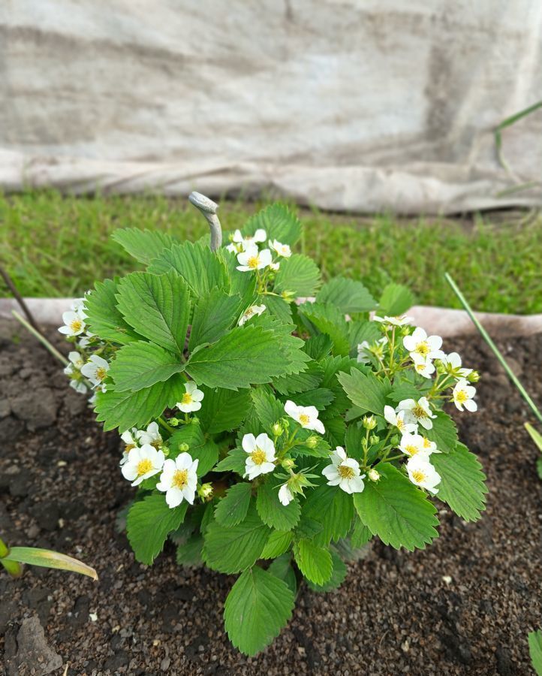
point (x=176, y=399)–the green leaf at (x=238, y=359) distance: 5 cm
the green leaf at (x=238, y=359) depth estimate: 57 cm
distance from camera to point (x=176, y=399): 57 cm
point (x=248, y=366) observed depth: 57 cm
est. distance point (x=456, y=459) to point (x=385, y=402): 7 cm
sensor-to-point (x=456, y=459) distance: 62 cm
